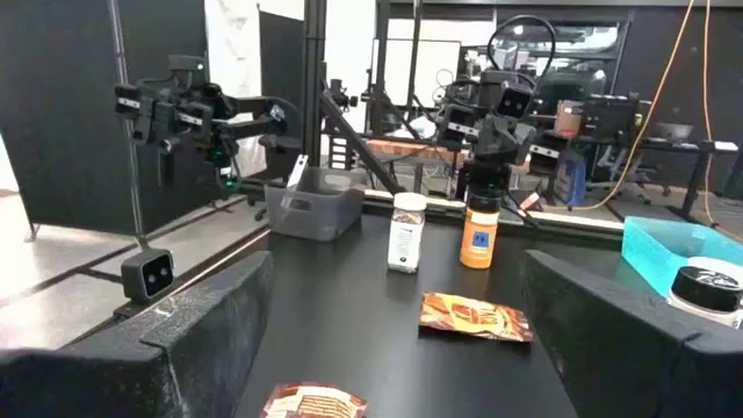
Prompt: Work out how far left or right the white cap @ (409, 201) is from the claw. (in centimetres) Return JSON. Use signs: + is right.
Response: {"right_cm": 4.3}

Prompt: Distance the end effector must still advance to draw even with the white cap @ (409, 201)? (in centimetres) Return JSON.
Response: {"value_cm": 39.4}

